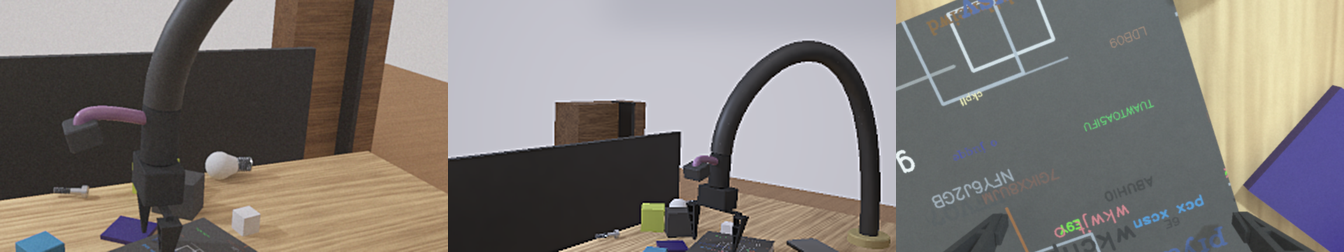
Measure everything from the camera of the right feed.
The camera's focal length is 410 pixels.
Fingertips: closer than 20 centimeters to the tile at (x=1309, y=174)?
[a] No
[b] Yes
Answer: b
